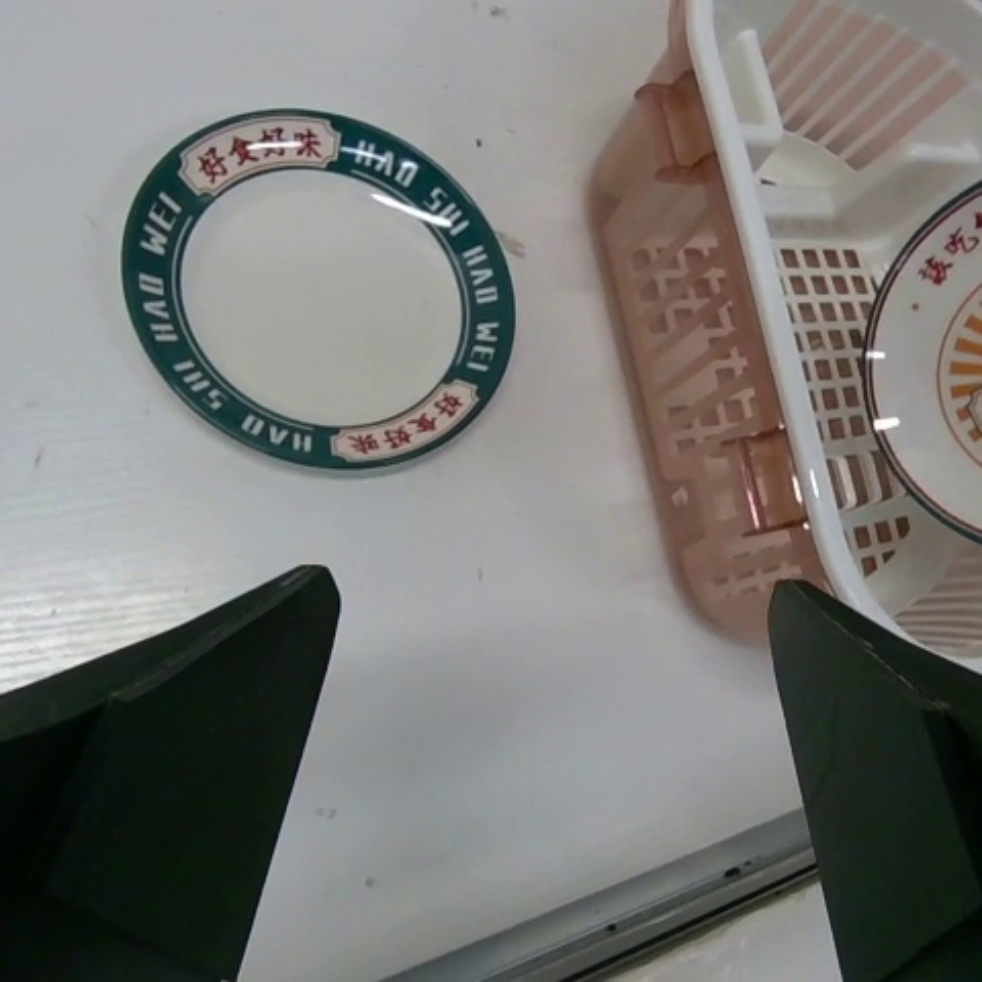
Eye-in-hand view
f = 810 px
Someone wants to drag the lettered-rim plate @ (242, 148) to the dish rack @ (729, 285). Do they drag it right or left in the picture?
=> right
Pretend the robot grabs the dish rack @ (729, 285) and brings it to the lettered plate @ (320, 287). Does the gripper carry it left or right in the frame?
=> left
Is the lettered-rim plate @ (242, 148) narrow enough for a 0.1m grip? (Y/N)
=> N
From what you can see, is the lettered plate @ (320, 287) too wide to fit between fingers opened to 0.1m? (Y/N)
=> Y
